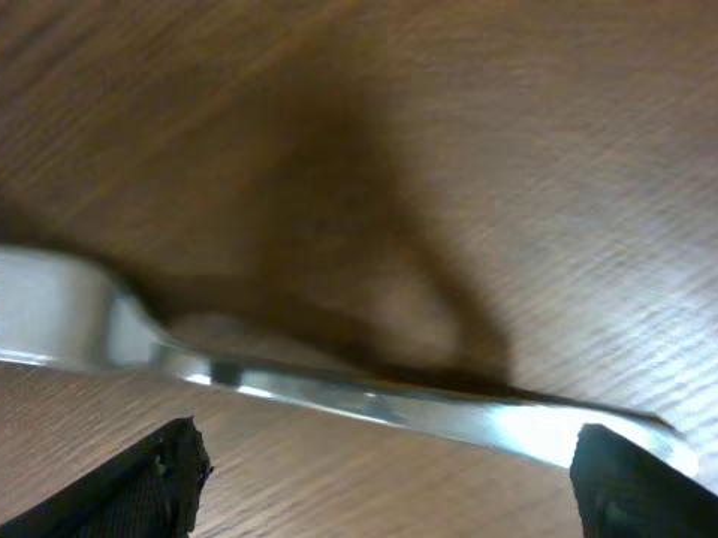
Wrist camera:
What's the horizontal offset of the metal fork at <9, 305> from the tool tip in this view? 0.08 meters to the left
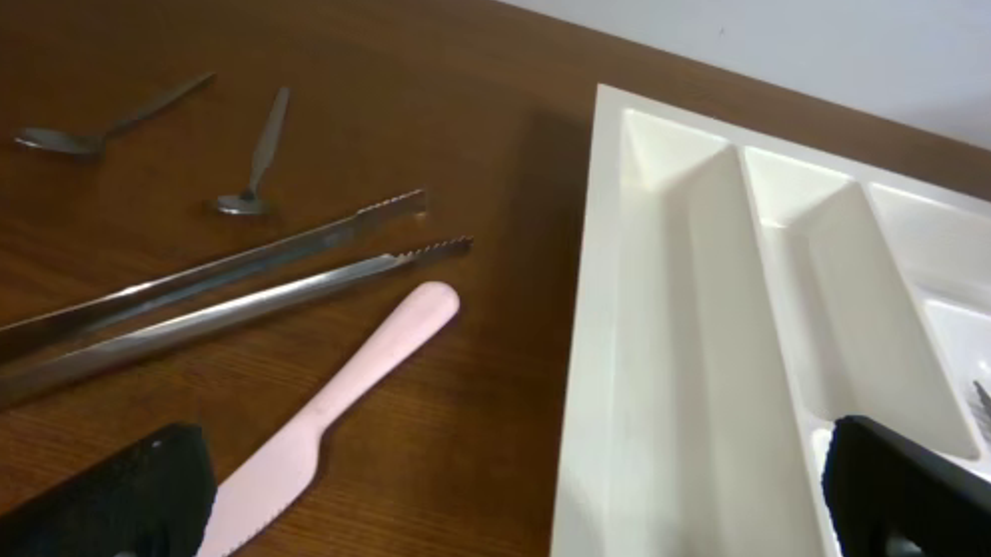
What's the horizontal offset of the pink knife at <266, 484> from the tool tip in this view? 0.09 meters to the left
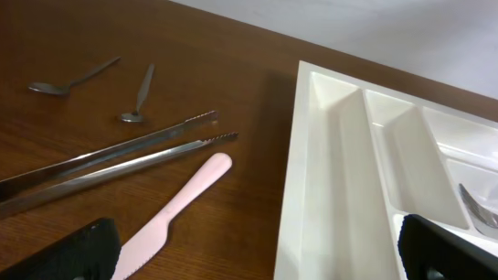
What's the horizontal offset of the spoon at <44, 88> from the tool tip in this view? 0.24 meters to the left
